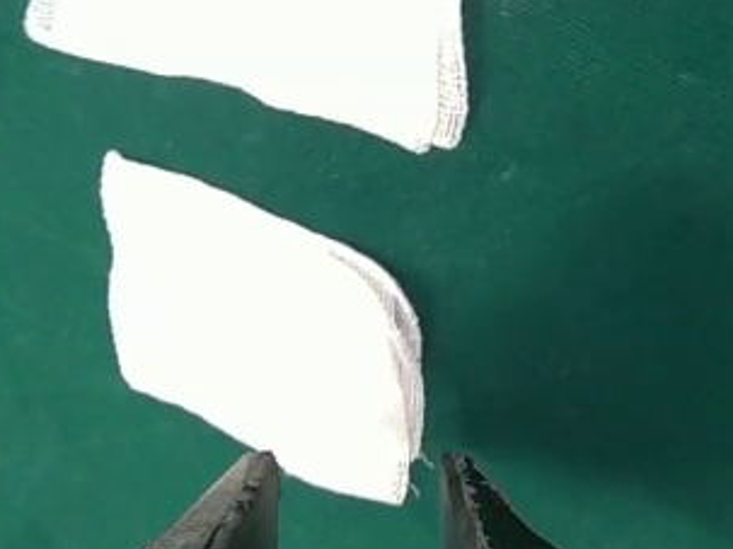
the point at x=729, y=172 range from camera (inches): 5
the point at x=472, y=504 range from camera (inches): 5
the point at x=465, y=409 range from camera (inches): 6
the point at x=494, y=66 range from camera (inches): 5
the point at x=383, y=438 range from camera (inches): 6
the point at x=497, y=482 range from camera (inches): 6
